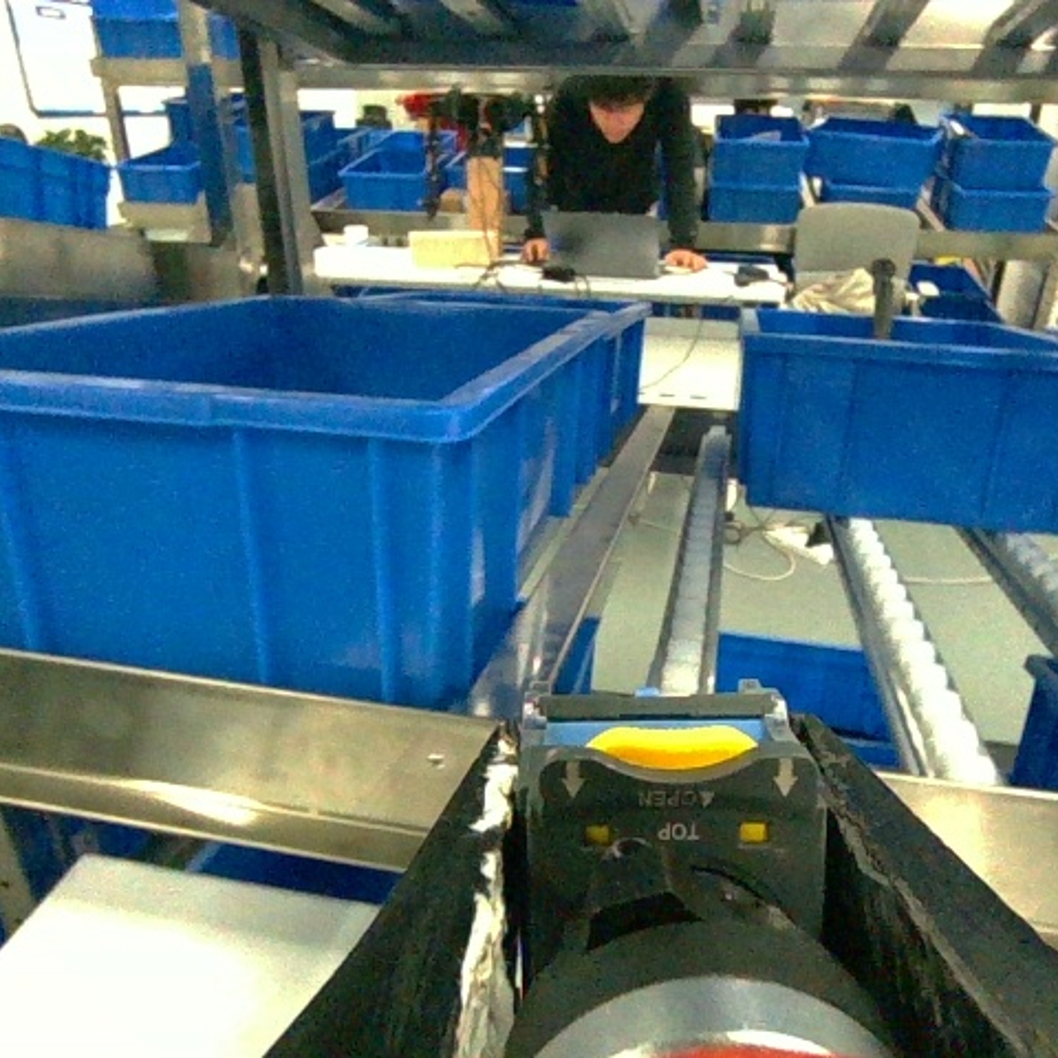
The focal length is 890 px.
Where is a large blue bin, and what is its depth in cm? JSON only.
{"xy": [252, 474], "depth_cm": 41.0}
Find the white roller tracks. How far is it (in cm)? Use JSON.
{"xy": [913, 662], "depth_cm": 66.7}
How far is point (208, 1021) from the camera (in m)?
0.532
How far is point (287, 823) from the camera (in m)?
0.479
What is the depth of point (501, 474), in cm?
46.3
